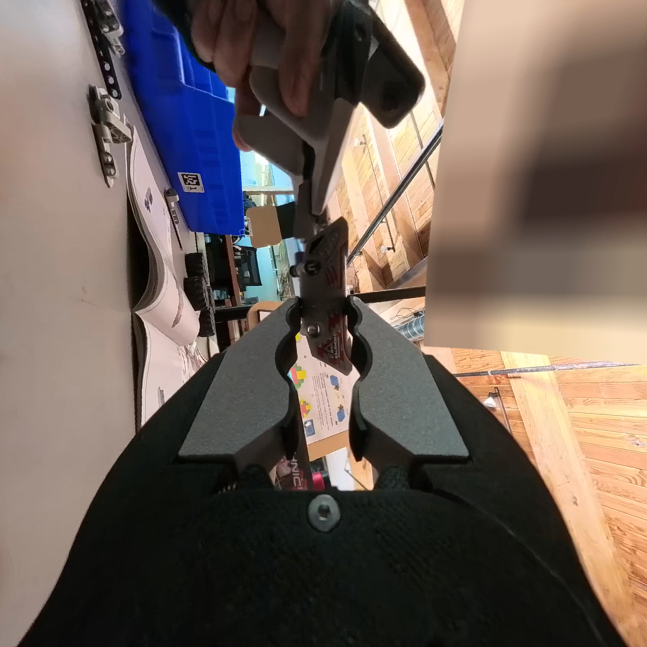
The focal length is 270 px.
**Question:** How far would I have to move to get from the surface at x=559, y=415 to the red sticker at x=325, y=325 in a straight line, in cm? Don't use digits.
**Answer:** three hundred twenty centimetres

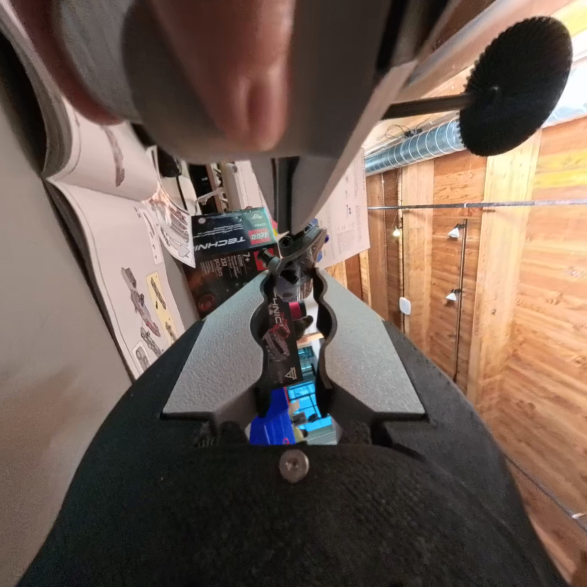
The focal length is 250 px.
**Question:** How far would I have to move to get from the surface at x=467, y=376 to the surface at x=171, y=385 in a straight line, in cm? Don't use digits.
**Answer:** four hundred forty-eight centimetres

